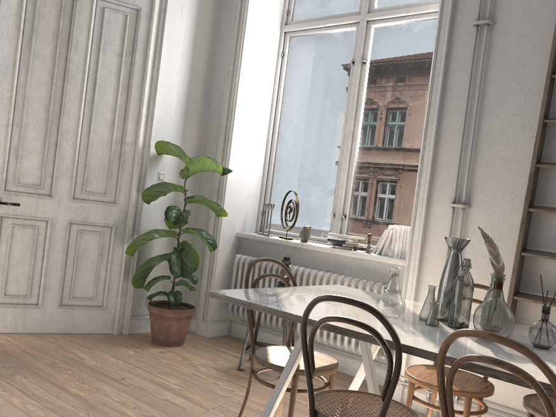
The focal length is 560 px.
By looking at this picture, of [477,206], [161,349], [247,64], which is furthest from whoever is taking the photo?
[247,64]

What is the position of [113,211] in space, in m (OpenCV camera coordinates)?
(-1.34, 0.02, 4.54)

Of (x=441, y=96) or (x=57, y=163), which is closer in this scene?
(x=441, y=96)

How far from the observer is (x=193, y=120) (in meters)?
5.04

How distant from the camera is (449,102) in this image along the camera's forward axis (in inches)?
145

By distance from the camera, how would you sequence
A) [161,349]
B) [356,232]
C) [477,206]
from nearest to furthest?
[477,206]
[161,349]
[356,232]

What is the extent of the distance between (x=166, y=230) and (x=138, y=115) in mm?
982

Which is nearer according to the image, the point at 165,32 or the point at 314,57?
the point at 165,32

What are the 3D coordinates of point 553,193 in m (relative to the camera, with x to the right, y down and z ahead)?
(1.59, -0.09, 3.24)

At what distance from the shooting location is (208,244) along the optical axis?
451 cm

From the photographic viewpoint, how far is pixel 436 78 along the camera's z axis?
3752mm

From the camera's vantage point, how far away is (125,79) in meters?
4.55

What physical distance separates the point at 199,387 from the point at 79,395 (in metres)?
0.74

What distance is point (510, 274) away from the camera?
3.35 metres

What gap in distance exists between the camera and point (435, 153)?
146 inches

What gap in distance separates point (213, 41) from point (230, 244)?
1.85 meters

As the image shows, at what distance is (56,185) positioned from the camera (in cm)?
433

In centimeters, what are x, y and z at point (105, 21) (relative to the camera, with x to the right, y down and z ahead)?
(-136, -148, 446)

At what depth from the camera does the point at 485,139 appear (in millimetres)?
3516

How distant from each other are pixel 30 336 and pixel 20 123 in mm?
1613

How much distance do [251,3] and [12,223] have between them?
8.87 ft

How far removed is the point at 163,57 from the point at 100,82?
0.58 meters
